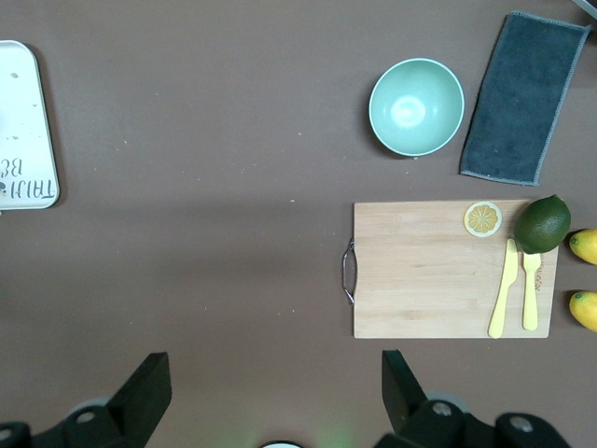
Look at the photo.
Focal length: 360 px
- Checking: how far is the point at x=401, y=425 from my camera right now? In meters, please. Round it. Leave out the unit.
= 0.11
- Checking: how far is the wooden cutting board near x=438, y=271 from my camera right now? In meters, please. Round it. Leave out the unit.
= 0.60
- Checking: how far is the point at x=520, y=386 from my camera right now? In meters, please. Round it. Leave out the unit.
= 0.64
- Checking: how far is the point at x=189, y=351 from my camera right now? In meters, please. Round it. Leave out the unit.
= 0.66
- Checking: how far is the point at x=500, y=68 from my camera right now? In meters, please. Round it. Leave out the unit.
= 0.54
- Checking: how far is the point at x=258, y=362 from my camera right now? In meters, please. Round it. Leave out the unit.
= 0.65
